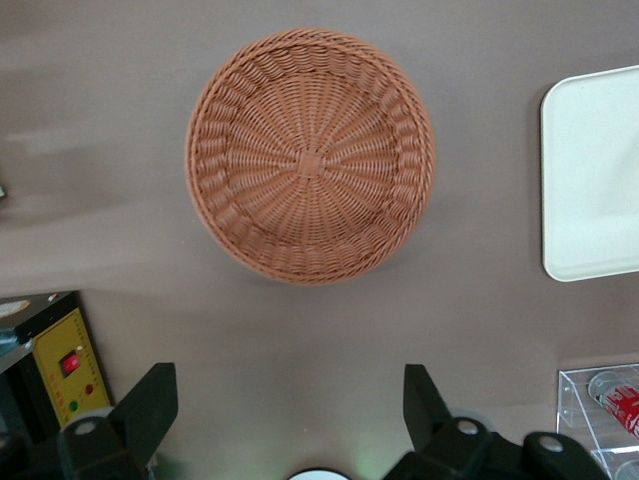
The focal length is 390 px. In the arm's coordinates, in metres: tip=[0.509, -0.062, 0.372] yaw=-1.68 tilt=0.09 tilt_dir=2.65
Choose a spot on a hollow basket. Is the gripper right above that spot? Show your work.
Hollow basket: at (313, 160)
Spot straight below the gripper: (320, 216)
Error right in the picture ≈ -0.009 m
Error up in the picture ≈ 0.072 m
Picture right, in the arm's axes = (cos(yaw), sin(yaw)) = (cos(-1.68), sin(-1.68)) = (-0.109, -0.994)
Picture up, in the arm's axes = (-sin(yaw), cos(yaw)) = (0.994, -0.109)
Move = error right × picture right + error up × picture up = -0.009 × (-0.109, -0.994) + 0.072 × (0.994, -0.109) = (0.073, 0.001) m
New position = tip + move = (0.509, -0.062) + (0.073, 0.001) = (0.582, -0.061) m
Distance to move = √(0.073² + 0.001²) = 0.073 m
Lined up (within 0.02 m)? 0.073 ≥ 0.02, so no
